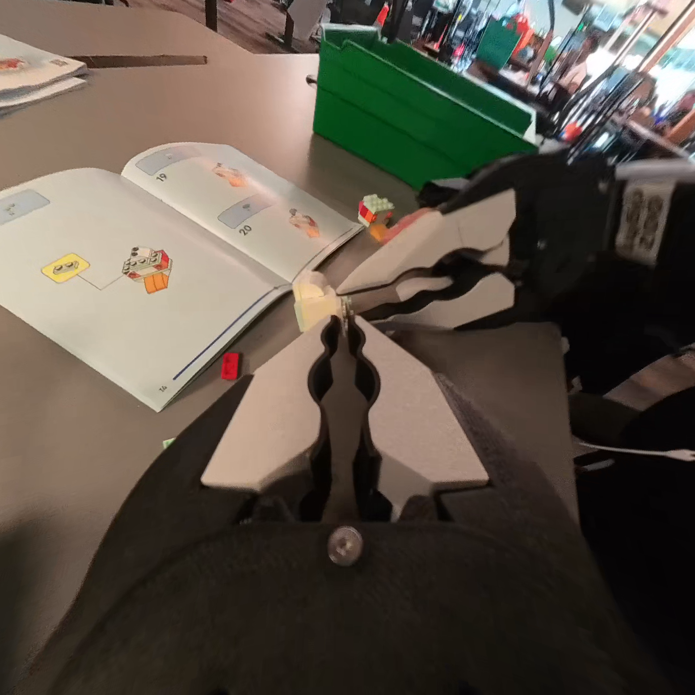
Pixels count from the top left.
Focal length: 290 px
Q: How far is the point at (55, 105) from me, looking through this camera?
A: 259 millimeters.
Q: How far is the point at (429, 118) from me, looking through this camera?
A: 341 millimeters.
Q: How far is the point at (592, 366) from me, looking through this camera?
A: 550 millimeters.
Q: How far is the point at (666, 65) from me, looking through this camera?
A: 3876 millimeters.
